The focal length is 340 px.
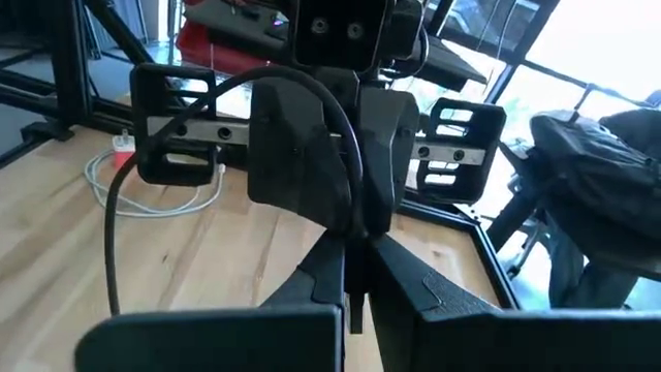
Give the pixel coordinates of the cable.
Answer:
(112, 217)

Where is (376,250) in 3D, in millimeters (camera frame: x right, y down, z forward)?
(12, 16, 87)

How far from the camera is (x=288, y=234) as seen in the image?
49.0 centimetres

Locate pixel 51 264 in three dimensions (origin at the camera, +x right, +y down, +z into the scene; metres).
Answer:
(-0.292, 0.080, 0.348)

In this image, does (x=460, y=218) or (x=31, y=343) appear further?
(x=460, y=218)

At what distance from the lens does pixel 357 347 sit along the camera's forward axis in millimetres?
381

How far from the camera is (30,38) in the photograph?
201.8cm

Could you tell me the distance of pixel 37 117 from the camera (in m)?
0.52

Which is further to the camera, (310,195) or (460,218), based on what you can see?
(460,218)

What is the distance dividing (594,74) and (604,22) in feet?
1.41

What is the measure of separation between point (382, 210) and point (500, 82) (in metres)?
3.70

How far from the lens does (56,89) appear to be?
0.50 metres

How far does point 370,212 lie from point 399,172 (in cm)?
5.8

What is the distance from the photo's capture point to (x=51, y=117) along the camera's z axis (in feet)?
1.71

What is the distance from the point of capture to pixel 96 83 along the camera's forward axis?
57.2cm

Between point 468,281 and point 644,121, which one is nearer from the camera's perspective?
point 468,281

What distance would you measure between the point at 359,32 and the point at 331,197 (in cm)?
9.8

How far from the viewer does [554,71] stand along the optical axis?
10.074 ft
